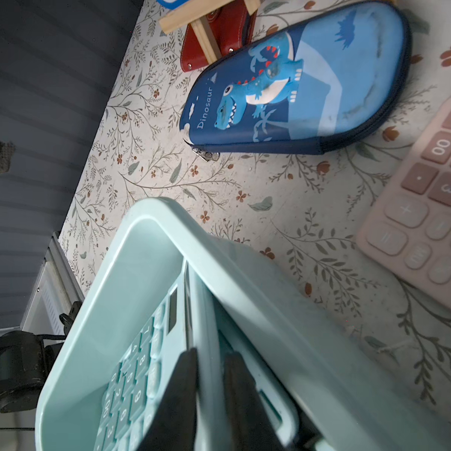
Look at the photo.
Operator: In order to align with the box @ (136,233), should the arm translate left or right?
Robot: left
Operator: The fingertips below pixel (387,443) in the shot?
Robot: no
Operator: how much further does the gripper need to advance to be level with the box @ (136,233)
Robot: 7.1 centimetres
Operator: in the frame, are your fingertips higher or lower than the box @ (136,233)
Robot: lower
